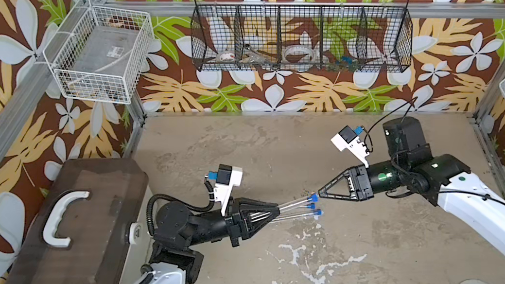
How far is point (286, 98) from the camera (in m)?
1.234
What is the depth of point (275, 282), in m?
0.873
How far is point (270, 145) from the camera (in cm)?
114.9
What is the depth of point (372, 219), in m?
0.980
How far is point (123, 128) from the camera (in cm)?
118.3
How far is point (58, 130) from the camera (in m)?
0.848
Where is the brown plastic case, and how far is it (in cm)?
(73, 251), 71.6 cm
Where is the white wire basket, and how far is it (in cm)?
(99, 54), 87.2 cm
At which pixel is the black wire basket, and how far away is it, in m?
(237, 32), 0.987 m
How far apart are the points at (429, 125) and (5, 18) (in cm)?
116.4
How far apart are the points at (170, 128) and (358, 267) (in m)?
0.754
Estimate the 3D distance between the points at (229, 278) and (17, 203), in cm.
47.8
